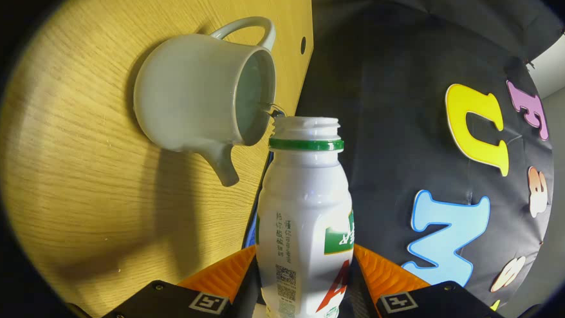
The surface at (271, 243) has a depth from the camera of 90 millimeters.
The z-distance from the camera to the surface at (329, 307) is 94 millimeters.
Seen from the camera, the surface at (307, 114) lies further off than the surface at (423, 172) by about 122 millimeters.
